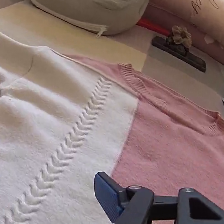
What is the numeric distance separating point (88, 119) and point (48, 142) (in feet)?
0.229

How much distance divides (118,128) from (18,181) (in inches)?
5.95

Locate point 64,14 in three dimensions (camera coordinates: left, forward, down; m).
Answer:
(0.101, 0.520, -0.228)

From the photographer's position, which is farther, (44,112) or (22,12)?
(22,12)

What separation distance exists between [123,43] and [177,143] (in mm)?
293

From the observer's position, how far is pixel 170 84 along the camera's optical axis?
18.72 inches

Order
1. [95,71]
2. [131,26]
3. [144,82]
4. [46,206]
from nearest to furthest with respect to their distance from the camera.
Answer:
[46,206] < [95,71] < [144,82] < [131,26]

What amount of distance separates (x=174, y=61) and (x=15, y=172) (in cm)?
47.9

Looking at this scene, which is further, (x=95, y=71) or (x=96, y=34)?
(x=96, y=34)

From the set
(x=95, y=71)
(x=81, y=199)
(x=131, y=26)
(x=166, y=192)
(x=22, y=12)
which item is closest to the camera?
(x=81, y=199)

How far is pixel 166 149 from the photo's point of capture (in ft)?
1.050

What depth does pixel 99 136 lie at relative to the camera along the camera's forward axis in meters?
0.290

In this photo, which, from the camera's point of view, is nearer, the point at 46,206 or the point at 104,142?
the point at 46,206

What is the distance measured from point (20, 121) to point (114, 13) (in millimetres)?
372

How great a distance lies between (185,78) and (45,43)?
1.020 feet

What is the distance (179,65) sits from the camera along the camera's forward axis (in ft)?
1.880

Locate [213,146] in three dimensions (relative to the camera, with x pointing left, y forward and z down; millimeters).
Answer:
(-170, 367, 53)

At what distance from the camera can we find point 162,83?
448 mm

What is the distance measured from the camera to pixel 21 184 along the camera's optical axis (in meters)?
0.204

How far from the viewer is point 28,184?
20.6 centimetres

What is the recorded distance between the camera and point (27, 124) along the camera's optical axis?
255 mm

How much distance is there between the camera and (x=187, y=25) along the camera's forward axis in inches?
28.72

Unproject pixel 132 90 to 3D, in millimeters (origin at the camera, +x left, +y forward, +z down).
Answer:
(-34, 389, -35)
